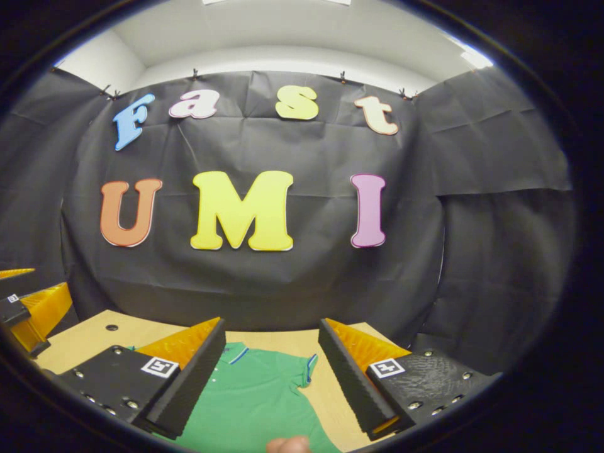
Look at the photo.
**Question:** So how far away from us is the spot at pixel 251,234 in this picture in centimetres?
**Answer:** 65.2

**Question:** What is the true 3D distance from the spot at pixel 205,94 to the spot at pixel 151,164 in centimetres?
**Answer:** 45.7

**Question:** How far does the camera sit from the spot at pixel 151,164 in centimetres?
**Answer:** 59.2

